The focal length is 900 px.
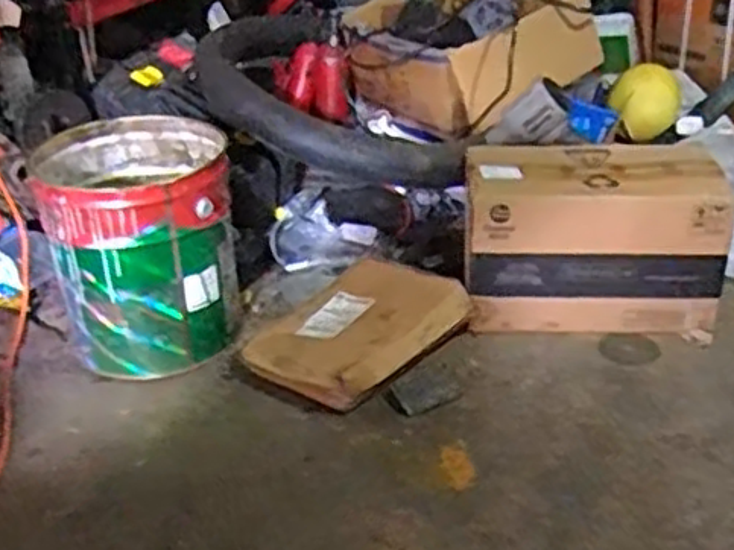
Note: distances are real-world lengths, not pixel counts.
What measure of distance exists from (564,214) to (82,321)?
0.760 m

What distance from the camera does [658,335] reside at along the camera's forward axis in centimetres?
140.3

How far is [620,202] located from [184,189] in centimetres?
65.5

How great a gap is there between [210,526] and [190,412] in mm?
236

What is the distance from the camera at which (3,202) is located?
1655 mm

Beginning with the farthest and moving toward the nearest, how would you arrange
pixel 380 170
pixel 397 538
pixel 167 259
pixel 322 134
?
pixel 380 170
pixel 322 134
pixel 167 259
pixel 397 538

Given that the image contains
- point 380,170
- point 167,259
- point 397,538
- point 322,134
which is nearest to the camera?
point 397,538

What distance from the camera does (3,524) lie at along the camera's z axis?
1184mm

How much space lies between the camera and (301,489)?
3.882ft

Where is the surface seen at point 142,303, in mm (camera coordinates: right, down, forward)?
(-343, 43, 1376)

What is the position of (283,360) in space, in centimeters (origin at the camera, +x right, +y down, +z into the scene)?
(-12.3, 12.7, 132.5)

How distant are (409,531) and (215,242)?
0.538 m

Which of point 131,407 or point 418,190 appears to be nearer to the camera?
point 131,407

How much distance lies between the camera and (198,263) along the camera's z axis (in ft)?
4.521

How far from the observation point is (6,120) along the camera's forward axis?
5.797ft

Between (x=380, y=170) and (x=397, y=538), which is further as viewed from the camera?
(x=380, y=170)

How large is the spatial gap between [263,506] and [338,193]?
2.406 ft

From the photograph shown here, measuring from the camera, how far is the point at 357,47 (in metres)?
1.665

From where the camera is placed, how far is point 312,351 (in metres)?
1.348

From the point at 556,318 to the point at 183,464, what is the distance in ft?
2.021

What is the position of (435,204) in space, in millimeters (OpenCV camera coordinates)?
(128, -133, 1677)

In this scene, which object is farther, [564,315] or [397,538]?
[564,315]

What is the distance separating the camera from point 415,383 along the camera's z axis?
1.357m
